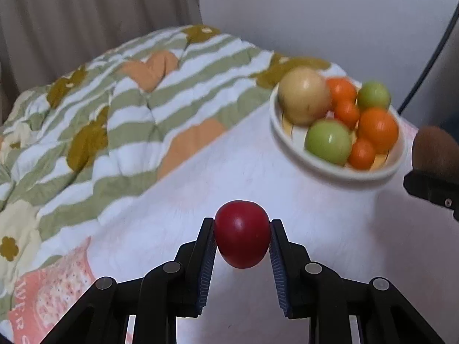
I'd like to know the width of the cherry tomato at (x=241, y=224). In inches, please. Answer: 1.1
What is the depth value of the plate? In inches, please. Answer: 9.6
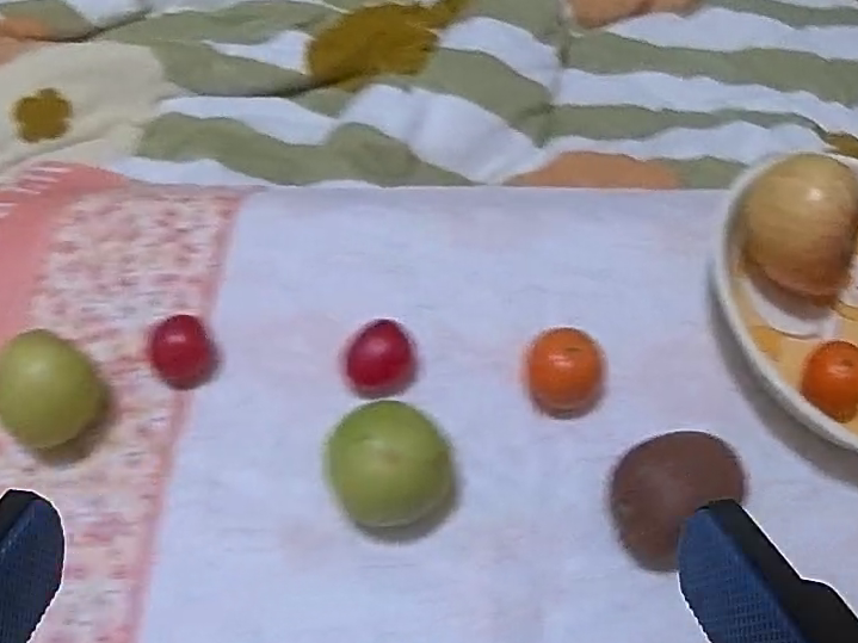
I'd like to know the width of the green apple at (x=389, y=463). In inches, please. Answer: 1.9
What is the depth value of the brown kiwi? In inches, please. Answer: 10.6
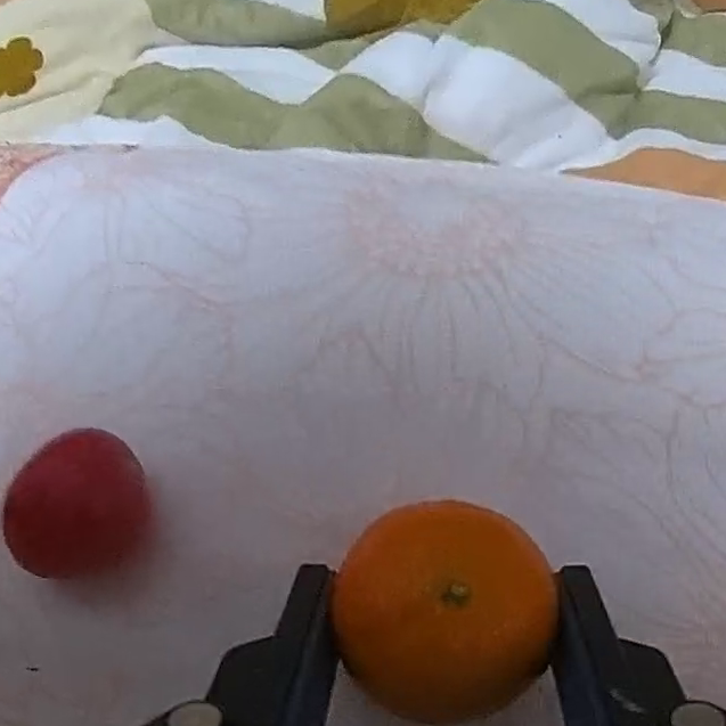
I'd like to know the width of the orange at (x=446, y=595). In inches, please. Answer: 1.4
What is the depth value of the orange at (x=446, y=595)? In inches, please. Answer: 3.9
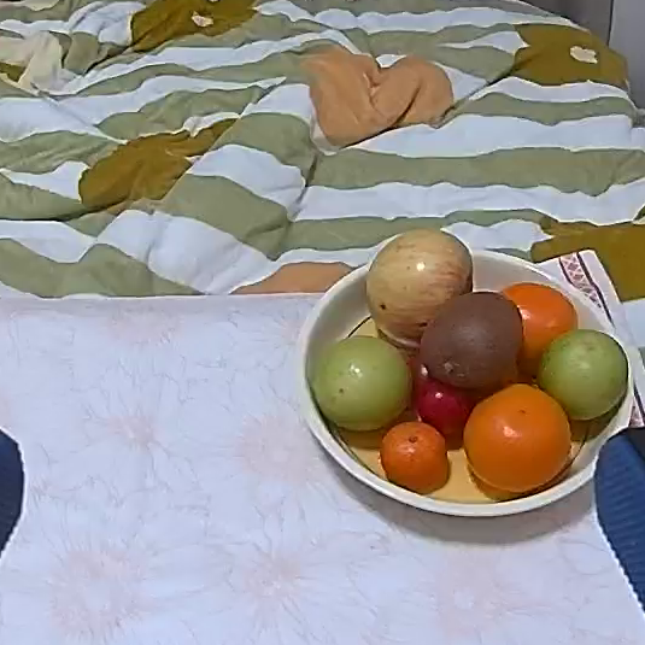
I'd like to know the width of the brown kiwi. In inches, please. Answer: 2.1
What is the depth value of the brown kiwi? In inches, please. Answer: 15.0
